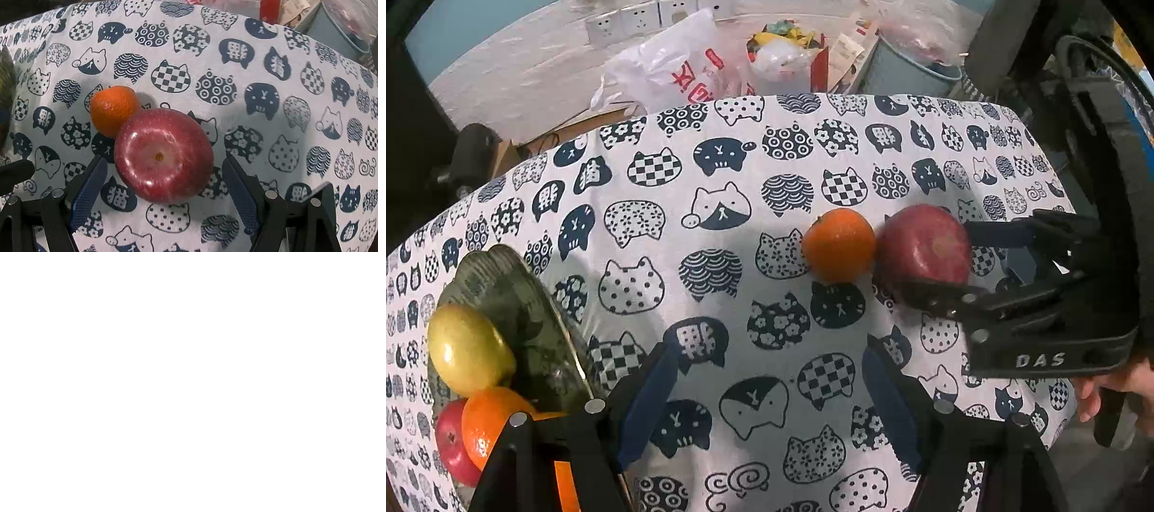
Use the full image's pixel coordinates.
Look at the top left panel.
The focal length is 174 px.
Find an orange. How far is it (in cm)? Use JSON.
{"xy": [114, 109], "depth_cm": 13.3}
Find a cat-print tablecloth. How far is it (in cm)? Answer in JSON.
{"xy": [269, 129], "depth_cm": 14.7}
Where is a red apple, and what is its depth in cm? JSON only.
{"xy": [164, 157], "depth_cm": 10.0}
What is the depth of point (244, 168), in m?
0.145
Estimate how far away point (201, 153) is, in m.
0.100
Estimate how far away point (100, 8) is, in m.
0.202
